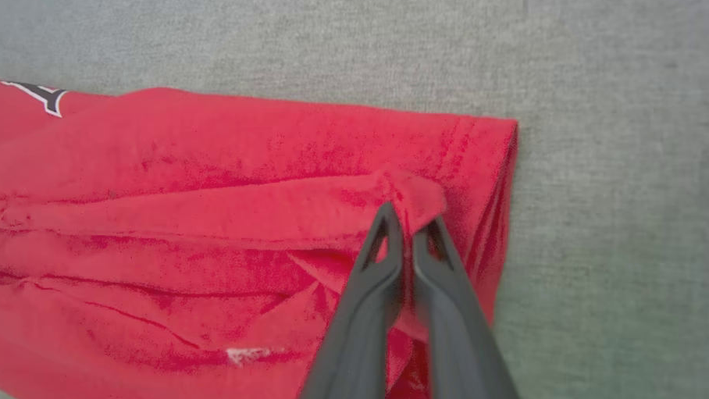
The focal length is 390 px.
Operator: Please determine how far apart pixel column 191, row 327 and pixel column 48, row 254 are. Answer in centimeters. Roughly is fine. Digits only.
Robot: 10
Operator: distance camera pixel column 191, row 327
Answer in centimeters. Roughly is fine. Digits only.
Robot: 16
Operator: Pixel column 206, row 328 and pixel column 48, row 254: which of them is farther from the lens?
Robot: pixel column 48, row 254
Operator: camera to pixel column 238, row 299 distance pls
Answer in centimeters. Roughly is fine. Digits only.
Robot: 15
Operator: Do you think pixel column 114, row 101 or pixel column 551, row 248 is closer to the camera?
Robot: pixel column 551, row 248
